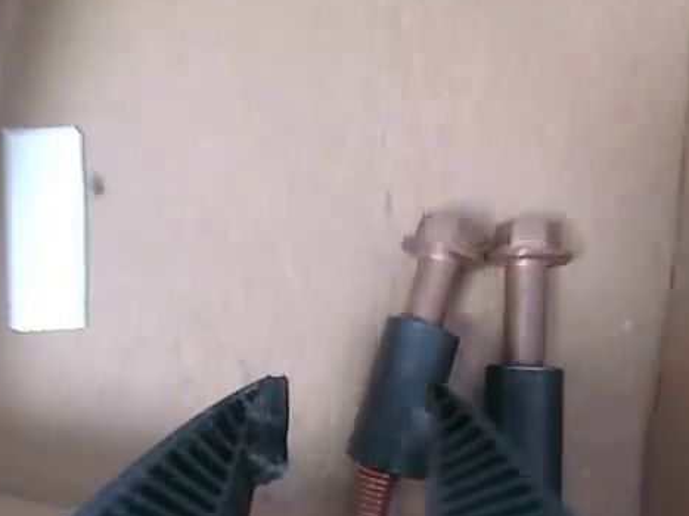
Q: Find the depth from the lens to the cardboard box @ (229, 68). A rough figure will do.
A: roughly 18 cm
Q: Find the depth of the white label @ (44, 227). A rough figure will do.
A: roughly 17 cm
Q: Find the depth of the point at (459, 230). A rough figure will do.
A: roughly 16 cm
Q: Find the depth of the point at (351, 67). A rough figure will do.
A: roughly 18 cm
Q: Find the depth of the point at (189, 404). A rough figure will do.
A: roughly 16 cm
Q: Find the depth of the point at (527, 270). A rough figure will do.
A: roughly 16 cm
